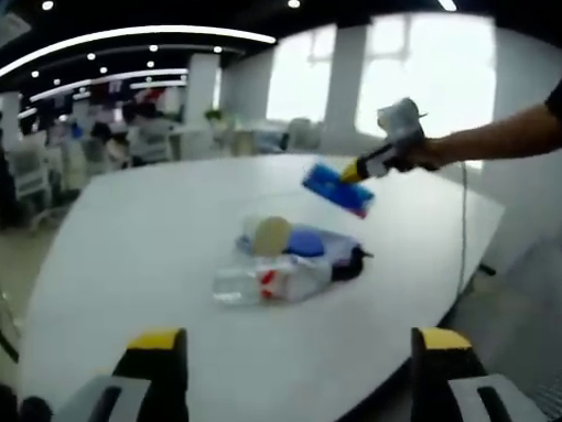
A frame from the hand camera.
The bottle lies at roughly 316 mm from the camera.
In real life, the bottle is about 180 mm long.
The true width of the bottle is 60 mm.
